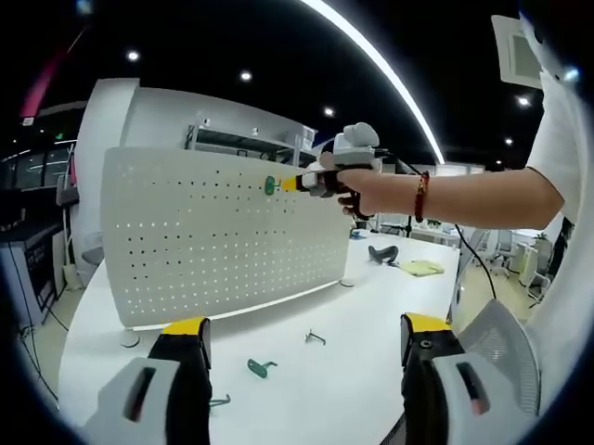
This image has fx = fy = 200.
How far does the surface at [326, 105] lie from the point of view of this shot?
321.6 cm or so.
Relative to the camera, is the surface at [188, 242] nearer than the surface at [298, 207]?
Yes.
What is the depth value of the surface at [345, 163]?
28.9 cm.
